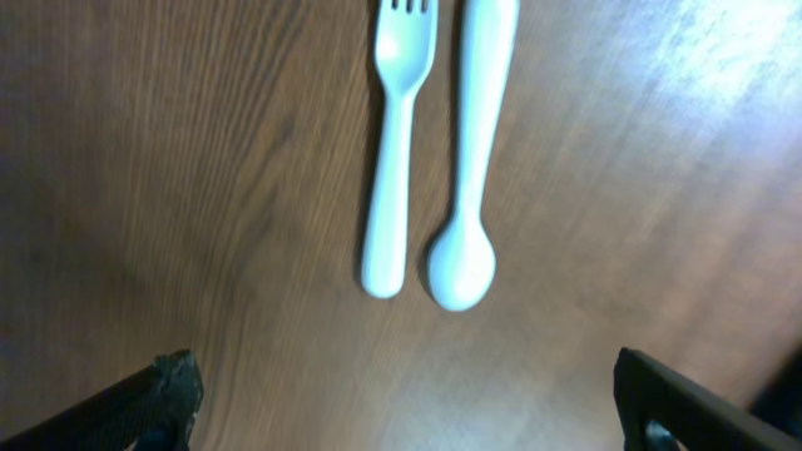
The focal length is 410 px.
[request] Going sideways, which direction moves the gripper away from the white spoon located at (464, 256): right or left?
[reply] Left.
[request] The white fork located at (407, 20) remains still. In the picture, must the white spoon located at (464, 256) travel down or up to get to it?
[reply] Up.
